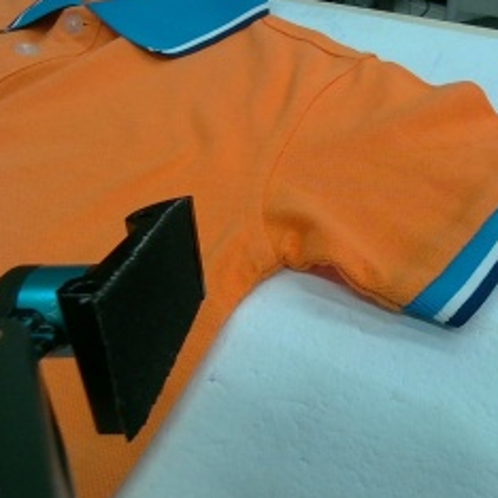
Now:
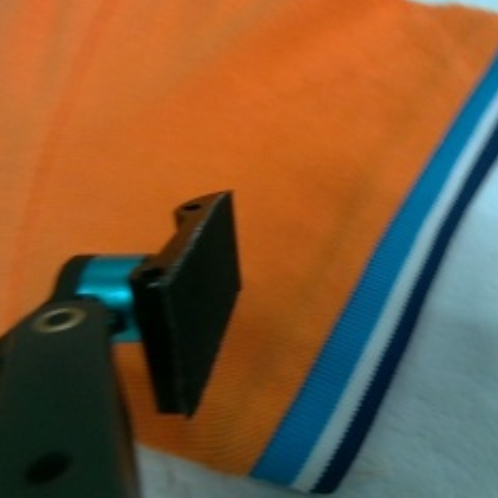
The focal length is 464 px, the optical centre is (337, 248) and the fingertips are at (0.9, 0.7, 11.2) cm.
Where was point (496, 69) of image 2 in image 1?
out of view
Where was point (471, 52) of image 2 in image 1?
out of view
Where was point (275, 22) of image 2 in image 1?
[419, 111]
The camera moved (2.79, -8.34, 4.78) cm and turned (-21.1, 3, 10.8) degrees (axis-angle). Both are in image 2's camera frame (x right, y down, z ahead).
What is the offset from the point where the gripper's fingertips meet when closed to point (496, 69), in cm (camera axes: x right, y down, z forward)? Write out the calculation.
Match in image 1: out of view, so can't triangulate
Estimated depth ≈ 13.8 cm
Right of the camera = (x − centre x) × depth ÷ focal length = (496 − 337) × 13.8 ÷ 464 = 4.7 cm
Down from the camera = (y − centre y) × depth ÷ focal length = (69 − 248) × 13.8 ÷ 464 = -5.3 cm
Offset = (right, down, depth) − fingertips = (4.7, -5.3, 13.8) − (0.9, 0.7, 11.2) = (3.8, -6.0, 2.6) cm
Between the fingers? no
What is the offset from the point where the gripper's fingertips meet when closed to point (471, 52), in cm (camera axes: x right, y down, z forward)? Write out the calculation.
Match in image 1: out of view, so can't triangulate
Estimated depth ≈ 14.0 cm
Right of the camera = (x − centre x) × depth ÷ focal length = (471 − 337) × 14.0 ÷ 464 = 4.0 cm
Down from the camera = (y − centre y) × depth ÷ focal length = (52 − 248) × 14.0 ÷ 464 = -5.9 cm
Offset = (right, down, depth) − fingertips = (4.0, -5.9, 14.0) − (0.9, 0.7, 11.2) = (3.1, -6.6, 2.8) cm
Between the fingers? no
